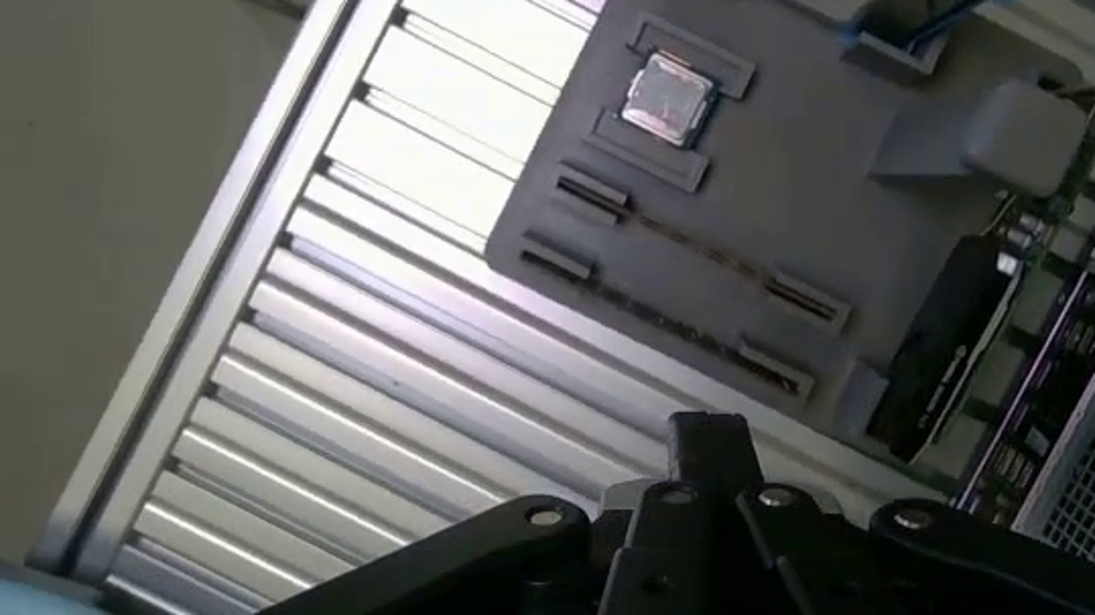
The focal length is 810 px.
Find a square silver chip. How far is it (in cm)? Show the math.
Pixel: (671, 100)
Endpoints: (632, 80), (705, 117)
Span in the image = sqrt((705 - 632)^2 + (117 - 80)^2) = 82 px
True span: about 3.6 cm
Depth = focal length * true span / span in the image = 810 * 3.6 / 82 = 35.6 cm
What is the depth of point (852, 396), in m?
0.362
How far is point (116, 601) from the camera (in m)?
0.376
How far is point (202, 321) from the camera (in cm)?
37.7
